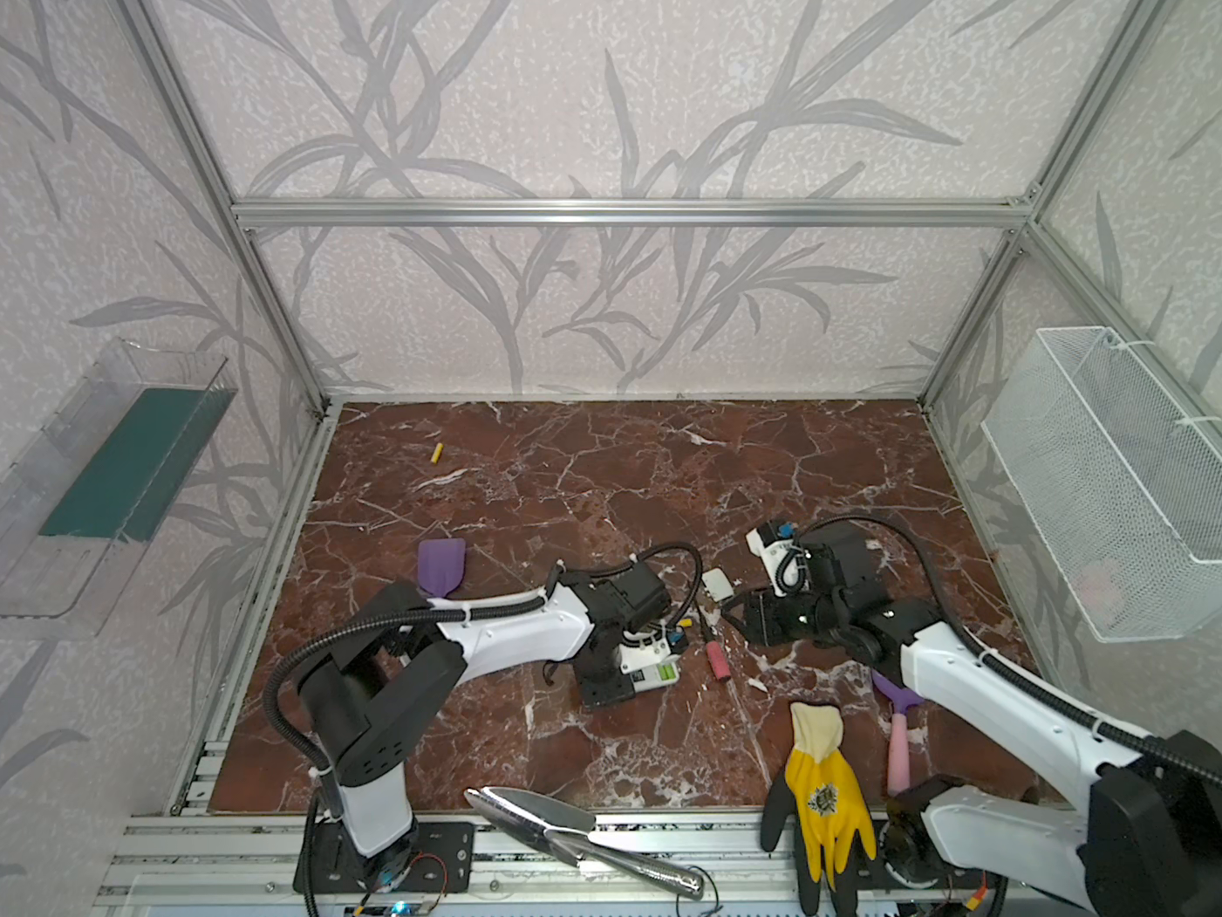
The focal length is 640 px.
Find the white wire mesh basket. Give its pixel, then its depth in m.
(1143, 522), 0.652 m
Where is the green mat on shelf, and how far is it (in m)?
(147, 461), 0.664 m
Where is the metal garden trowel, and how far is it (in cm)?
(566, 831), 78.1 cm
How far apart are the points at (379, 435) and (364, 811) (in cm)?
73.3
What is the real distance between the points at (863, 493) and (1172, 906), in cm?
74.6
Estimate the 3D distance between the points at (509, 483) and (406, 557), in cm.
21.3
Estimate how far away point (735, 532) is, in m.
1.05
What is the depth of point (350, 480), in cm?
112.7
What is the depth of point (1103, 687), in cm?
87.2
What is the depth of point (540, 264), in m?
1.07
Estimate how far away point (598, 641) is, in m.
0.65
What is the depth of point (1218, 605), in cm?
66.6
